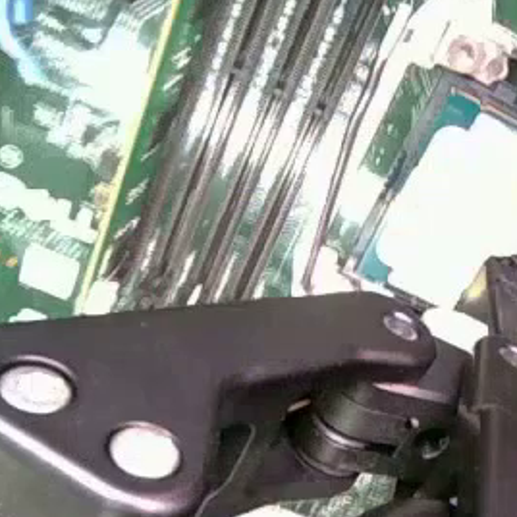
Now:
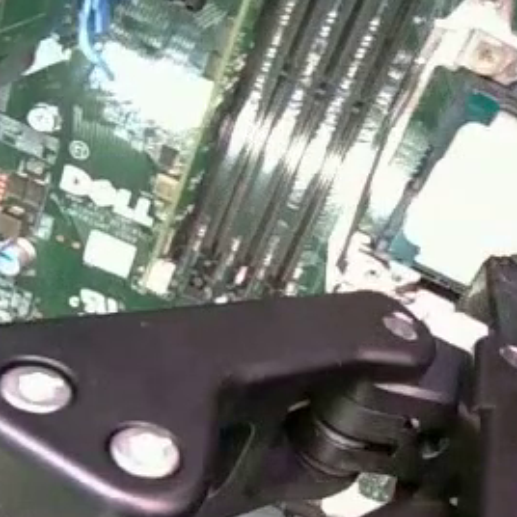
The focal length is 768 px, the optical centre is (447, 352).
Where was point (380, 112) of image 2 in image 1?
[346, 115]
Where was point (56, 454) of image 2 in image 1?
on the gripper
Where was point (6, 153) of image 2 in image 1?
out of view
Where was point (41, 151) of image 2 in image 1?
out of view
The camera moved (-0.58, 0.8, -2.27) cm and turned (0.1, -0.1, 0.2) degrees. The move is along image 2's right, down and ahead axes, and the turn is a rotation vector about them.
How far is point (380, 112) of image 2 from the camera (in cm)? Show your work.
Same point in image 1: (346, 115)
Lens distortion: small
With the camera's turn undone = (346, 115) rotated by (-0.1, 0.1, -0.2) degrees = (347, 117)
Shift in x = 347 − 380 = -33 px
Pixels from centre = 347 − 447 = -100 px
Depth = (focal length × move right − pixels from centre × move ahead) ÷ shift = (768 × (-0.58) − (-100) × (-2.27)) ÷ (-33) = (-445.44 − 227) ÷ (-33) = -672.44 ÷ (-33) = 20.4 cm
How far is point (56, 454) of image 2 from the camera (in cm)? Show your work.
Same point in image 1: it moves with the camera, so can't triangulate
Depth ≈ 6.6 cm
